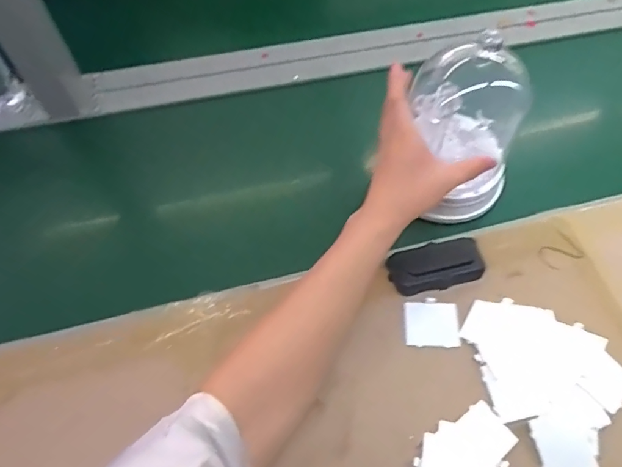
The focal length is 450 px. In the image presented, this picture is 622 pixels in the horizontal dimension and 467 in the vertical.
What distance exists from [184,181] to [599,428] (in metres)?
0.749

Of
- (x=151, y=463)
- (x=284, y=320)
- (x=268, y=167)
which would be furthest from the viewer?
(x=268, y=167)

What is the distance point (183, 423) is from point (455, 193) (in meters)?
0.374

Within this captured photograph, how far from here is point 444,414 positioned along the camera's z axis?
0.430 m

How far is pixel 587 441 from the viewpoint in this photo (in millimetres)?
412

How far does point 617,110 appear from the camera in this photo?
3.889ft

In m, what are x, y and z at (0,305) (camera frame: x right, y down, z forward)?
(-0.658, 0.154, 0.982)

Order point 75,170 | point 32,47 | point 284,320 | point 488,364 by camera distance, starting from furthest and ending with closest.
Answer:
1. point 75,170
2. point 32,47
3. point 488,364
4. point 284,320

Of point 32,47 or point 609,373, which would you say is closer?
point 609,373

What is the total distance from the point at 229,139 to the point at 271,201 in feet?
0.795

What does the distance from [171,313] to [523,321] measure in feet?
1.217

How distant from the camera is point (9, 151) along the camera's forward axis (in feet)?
2.127

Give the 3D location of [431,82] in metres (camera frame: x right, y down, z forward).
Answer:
(0.130, -0.162, 0.479)

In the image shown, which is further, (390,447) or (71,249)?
(71,249)

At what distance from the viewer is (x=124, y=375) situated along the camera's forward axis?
45.9 cm

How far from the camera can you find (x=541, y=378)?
436mm

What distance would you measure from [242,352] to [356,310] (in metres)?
0.119

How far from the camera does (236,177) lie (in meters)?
0.903

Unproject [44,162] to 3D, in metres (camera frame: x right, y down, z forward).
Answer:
(-0.402, -0.107, 0.697)

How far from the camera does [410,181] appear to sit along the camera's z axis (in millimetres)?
450

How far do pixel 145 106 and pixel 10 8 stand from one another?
0.179 m

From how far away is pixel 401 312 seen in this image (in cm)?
48.3
